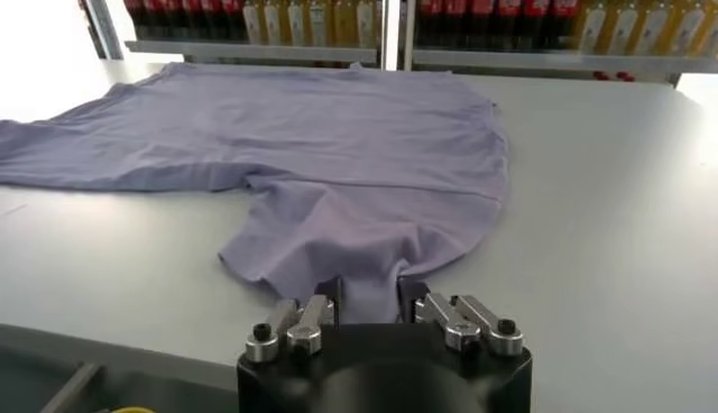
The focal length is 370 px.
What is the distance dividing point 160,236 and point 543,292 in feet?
0.89

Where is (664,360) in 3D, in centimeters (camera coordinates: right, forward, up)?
(15.7, 19.2, -7.8)

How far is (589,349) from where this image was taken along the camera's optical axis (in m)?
0.20

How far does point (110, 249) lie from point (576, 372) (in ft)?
1.01

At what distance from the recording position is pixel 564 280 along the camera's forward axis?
0.777 ft

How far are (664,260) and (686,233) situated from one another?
0.04m

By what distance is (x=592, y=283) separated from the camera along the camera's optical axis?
0.23 metres

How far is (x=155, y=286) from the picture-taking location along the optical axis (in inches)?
9.36

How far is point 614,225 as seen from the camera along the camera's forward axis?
0.28 m

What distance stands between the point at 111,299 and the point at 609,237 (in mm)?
339

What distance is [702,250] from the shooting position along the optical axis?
25.5 centimetres

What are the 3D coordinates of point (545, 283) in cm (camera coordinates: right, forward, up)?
(11.6, 23.6, -4.6)

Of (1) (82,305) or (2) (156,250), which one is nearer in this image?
(1) (82,305)

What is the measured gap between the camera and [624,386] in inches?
7.22

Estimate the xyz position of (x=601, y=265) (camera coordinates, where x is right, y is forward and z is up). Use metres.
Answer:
(0.159, 0.246, -0.036)

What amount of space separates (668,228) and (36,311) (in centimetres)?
42.9

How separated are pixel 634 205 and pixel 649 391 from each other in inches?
6.51

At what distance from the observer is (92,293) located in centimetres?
23.4

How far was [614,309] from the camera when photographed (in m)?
0.22

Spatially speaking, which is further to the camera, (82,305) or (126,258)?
(126,258)
